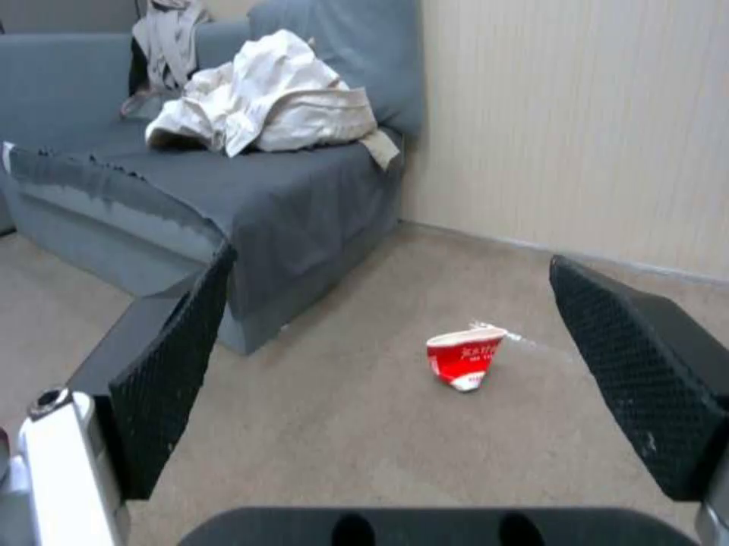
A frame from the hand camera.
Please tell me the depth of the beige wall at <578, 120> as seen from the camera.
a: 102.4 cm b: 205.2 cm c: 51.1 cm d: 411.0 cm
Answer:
a
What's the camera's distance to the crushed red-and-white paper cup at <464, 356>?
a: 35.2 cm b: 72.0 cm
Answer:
b
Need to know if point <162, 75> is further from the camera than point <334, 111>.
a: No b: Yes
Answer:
b
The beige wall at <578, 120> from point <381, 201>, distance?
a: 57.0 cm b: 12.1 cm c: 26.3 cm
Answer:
a
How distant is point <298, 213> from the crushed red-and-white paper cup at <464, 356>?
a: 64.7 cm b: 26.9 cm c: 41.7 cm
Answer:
c
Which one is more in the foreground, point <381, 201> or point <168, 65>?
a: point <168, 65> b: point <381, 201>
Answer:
b
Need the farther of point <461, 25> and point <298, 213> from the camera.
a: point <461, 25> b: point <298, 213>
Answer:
a
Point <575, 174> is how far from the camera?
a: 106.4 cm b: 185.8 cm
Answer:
a
